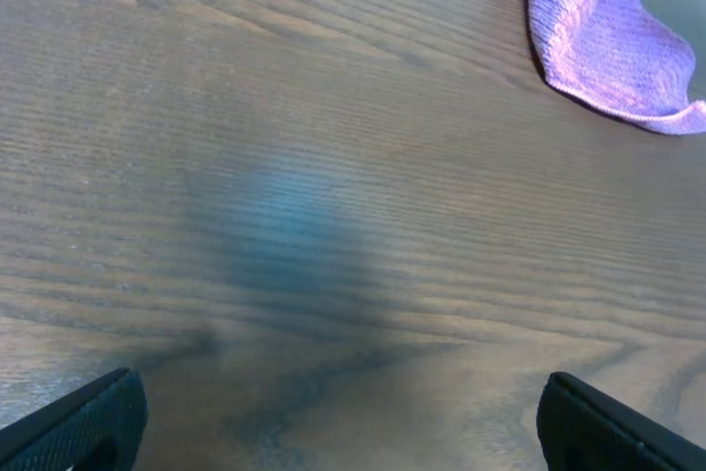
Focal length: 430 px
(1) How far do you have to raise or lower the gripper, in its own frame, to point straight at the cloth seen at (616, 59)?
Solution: Up: 52 millimeters
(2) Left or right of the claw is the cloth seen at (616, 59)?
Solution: Right
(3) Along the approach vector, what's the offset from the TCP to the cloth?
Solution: Approximately 292 millimeters
